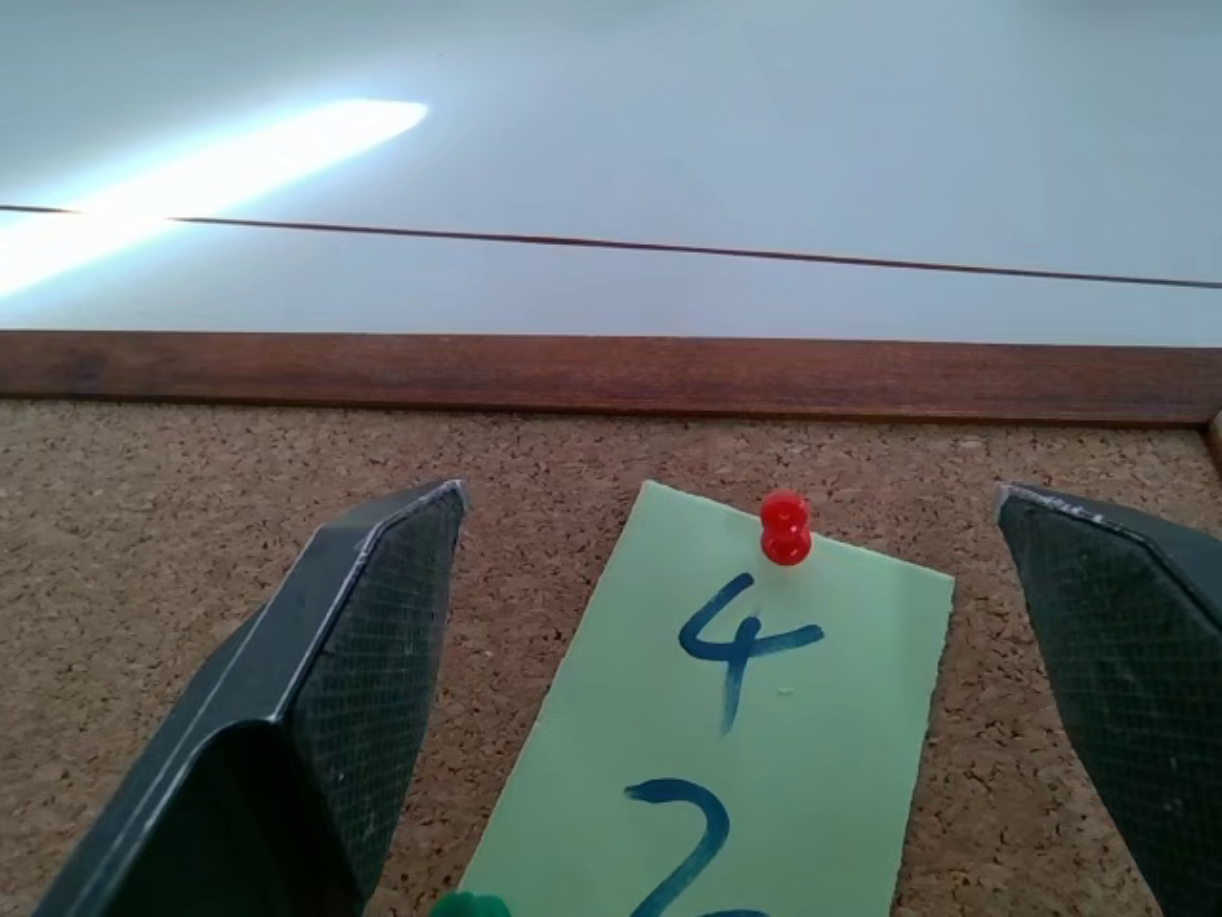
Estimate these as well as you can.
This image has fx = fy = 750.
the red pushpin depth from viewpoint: 12.3 centimetres
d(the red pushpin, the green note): 3.3 centimetres
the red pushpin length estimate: 1.3 centimetres
